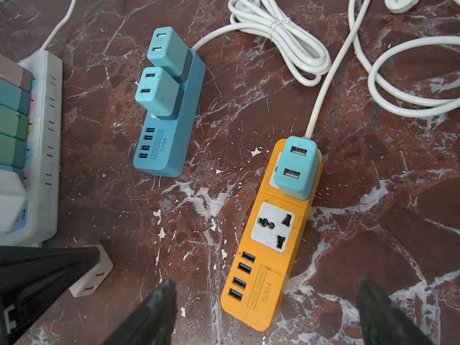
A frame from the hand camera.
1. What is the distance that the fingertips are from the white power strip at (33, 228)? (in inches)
I'd put it at 13.9 inches.
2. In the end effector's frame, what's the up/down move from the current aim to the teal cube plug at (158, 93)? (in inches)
Shift 1.1 inches up to line up.
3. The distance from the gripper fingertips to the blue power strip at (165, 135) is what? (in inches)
9.3 inches, roughly.
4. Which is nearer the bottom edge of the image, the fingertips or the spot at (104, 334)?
The spot at (104, 334) is closer to the bottom edge than the fingertips.
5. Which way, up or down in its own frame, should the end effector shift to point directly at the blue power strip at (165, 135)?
Shift down.
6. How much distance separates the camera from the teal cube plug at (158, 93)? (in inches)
10.0 inches, roughly.
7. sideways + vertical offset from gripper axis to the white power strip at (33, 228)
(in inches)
It's 11.4 inches left and 4.8 inches down.
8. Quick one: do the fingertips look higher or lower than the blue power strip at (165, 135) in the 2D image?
The fingertips are lower in the 2D image.
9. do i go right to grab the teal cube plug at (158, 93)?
no
